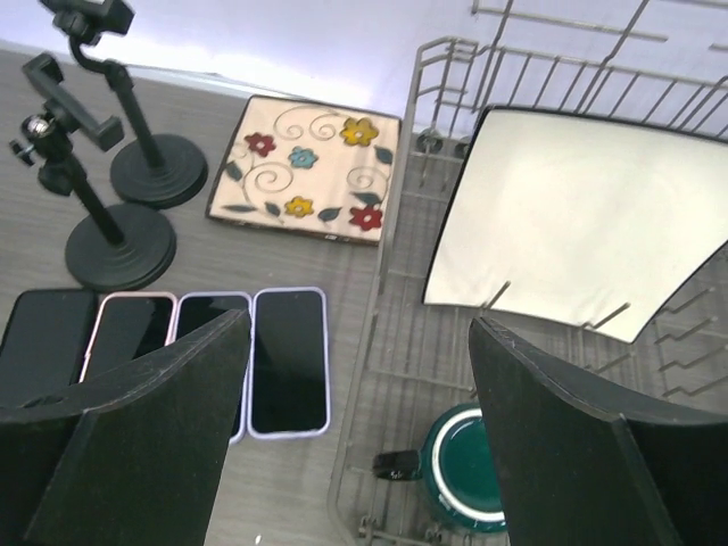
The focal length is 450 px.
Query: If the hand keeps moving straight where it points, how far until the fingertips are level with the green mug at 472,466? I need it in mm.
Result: 7mm from the fingertips.
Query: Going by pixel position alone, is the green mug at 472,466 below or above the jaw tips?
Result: In the camera image, the green mug at 472,466 is below the jaw tips.
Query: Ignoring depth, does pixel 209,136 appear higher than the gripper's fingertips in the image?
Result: Yes.
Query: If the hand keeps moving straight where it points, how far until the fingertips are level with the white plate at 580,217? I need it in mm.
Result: 169mm from the fingertips.
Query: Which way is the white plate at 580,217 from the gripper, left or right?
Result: Right for the white plate at 580,217.
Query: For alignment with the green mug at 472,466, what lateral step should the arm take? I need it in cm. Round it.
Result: Approximately 7cm to the right.
